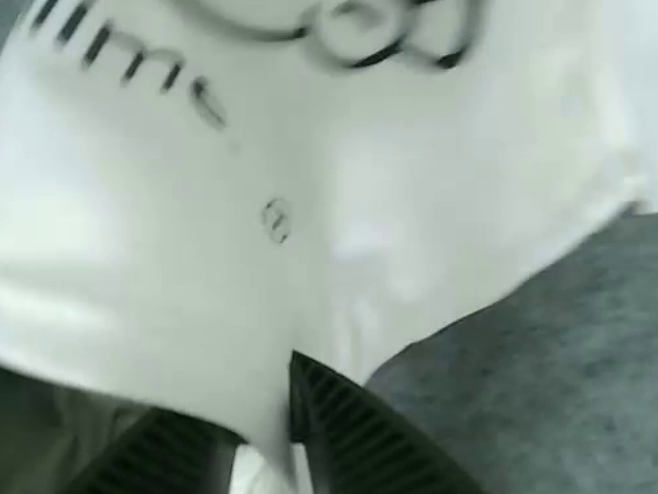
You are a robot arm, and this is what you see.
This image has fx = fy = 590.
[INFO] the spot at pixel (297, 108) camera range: 6.4in
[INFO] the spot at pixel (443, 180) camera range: 7.1in
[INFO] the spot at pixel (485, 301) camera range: 7.8in
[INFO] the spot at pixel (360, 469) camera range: 3.7in
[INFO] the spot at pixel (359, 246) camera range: 6.8in
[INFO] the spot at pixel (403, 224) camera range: 6.9in
